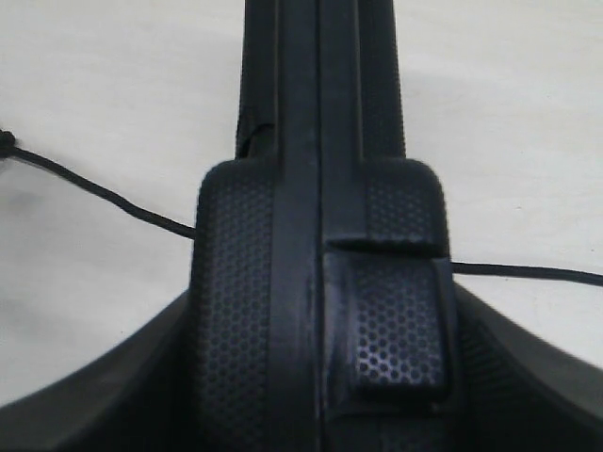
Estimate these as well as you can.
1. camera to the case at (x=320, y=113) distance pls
The case at (x=320, y=113) is at a depth of 10.1 cm.
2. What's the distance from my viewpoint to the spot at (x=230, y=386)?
Relative to the camera, the spot at (x=230, y=386) sits at a depth of 8.3 cm.
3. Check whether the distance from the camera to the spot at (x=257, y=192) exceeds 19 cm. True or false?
false
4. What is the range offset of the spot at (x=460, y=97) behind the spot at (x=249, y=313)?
The front-to-back separation from the spot at (x=249, y=313) back to the spot at (x=460, y=97) is 24.6 cm.
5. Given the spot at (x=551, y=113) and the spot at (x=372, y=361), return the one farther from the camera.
Out of the spot at (x=551, y=113) and the spot at (x=372, y=361), the one further from the camera is the spot at (x=551, y=113).
